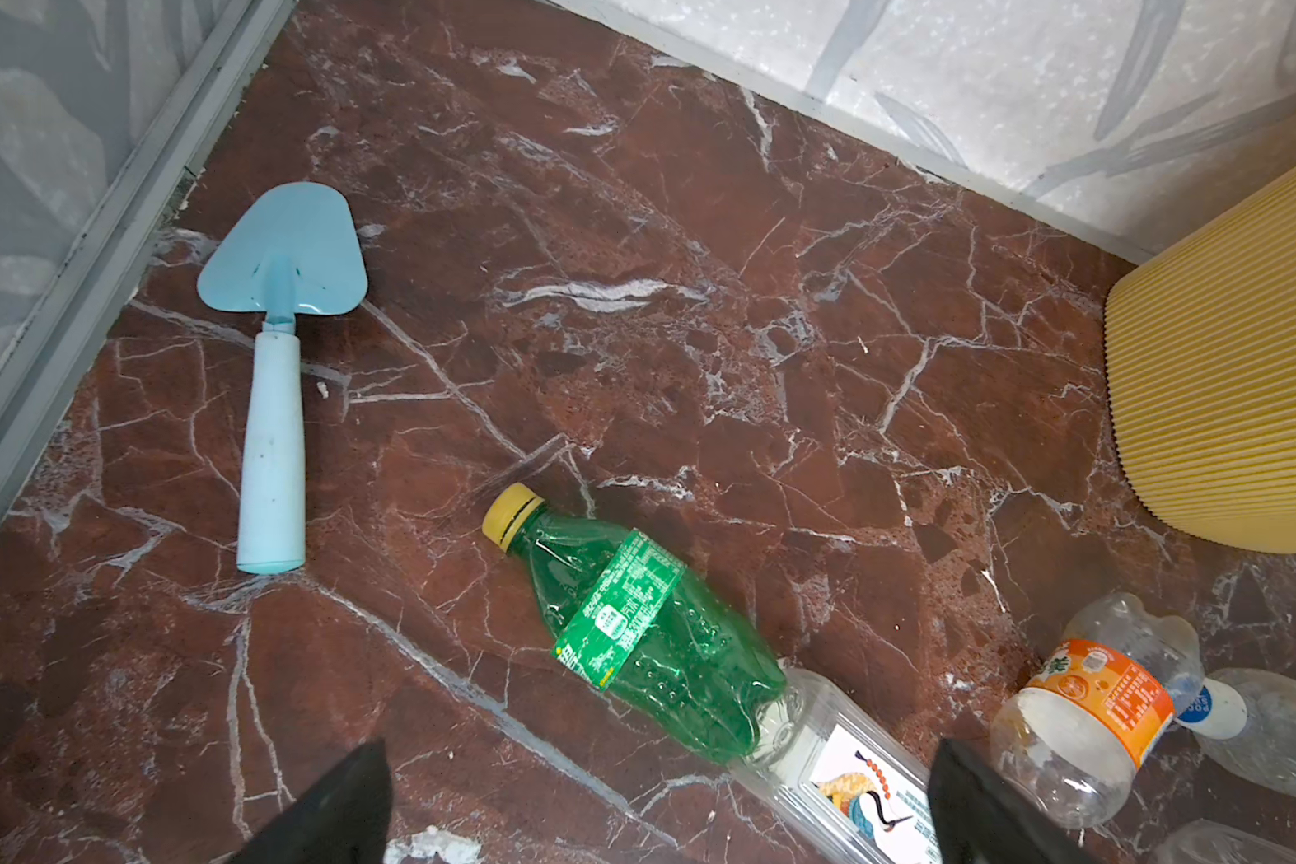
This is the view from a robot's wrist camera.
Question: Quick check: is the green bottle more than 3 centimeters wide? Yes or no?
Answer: Yes

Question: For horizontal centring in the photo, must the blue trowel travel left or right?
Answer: right

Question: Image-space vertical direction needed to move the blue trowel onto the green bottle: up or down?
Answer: down

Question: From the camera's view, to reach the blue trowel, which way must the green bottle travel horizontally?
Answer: left

